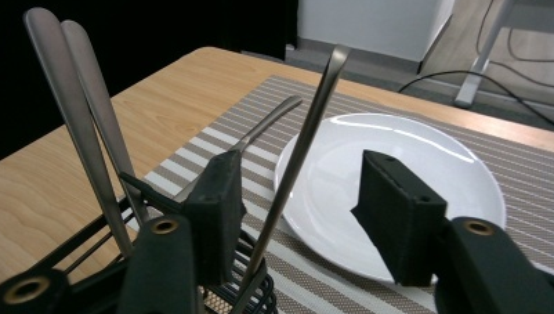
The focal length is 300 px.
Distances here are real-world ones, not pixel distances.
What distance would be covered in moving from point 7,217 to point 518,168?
1.691 feet

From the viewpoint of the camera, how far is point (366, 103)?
0.40m

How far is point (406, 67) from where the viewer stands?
1656 millimetres

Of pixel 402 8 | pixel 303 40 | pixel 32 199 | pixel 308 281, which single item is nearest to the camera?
pixel 308 281

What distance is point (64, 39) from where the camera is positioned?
0.12 m

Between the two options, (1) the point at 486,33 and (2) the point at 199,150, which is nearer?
(2) the point at 199,150

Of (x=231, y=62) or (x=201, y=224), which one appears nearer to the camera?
(x=201, y=224)

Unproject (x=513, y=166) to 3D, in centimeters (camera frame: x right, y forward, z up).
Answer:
(24.1, 30.4, -1.0)

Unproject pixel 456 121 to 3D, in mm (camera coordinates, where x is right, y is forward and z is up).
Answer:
(218, 363, 44)

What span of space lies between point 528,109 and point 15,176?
178.6 centimetres

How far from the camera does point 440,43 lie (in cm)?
188.8

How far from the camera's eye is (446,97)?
147.5 cm

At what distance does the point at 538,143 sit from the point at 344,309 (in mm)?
292

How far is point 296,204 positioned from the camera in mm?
274

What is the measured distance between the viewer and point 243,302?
10.3 cm

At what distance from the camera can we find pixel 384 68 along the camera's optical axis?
1.72 meters

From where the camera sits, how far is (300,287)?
0.754 feet

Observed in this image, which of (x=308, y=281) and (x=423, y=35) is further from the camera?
(x=423, y=35)

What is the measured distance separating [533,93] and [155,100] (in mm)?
1767

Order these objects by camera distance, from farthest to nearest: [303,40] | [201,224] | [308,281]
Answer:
[303,40] → [308,281] → [201,224]

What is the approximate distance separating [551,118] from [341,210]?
61.58 inches

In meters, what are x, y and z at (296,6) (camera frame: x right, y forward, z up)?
(0.116, 1.799, 0.905)

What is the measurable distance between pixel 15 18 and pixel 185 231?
3.301 feet
